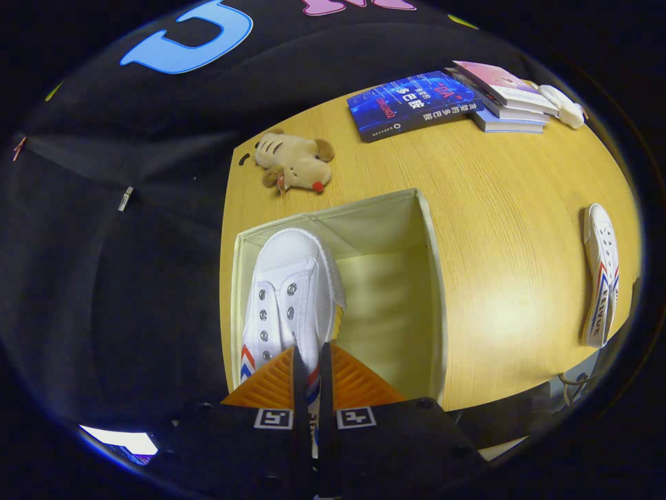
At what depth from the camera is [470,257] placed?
0.921 feet

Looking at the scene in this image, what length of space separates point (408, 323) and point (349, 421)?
0.261 m

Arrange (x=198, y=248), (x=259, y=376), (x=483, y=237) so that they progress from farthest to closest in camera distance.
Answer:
(x=198, y=248) > (x=483, y=237) > (x=259, y=376)

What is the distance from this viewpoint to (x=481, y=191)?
295 millimetres

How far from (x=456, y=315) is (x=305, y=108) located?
74.4 cm

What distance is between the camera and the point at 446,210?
31.6 cm

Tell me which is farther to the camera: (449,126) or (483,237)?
(449,126)

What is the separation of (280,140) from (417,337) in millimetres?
504

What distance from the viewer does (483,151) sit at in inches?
11.92

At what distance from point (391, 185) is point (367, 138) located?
132 millimetres

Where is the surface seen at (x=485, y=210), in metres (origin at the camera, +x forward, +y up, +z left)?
(0.285, 0.071, -0.234)

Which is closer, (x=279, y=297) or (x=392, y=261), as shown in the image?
(x=279, y=297)

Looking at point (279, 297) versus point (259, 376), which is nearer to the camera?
point (259, 376)

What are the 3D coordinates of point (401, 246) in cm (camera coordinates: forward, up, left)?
(30.7, 0.7, -9.5)

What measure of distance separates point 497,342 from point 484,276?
0.110 meters

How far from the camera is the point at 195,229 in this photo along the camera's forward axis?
2.809 feet

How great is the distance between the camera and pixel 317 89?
0.514 meters

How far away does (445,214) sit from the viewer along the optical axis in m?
0.315

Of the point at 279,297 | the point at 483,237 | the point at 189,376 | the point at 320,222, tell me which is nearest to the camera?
the point at 279,297

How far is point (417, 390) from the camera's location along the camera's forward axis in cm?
25.3

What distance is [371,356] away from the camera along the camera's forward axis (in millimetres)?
301

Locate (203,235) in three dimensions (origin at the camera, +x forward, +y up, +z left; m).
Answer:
(0.884, 0.081, 0.565)

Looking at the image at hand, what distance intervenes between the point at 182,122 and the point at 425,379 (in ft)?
3.218
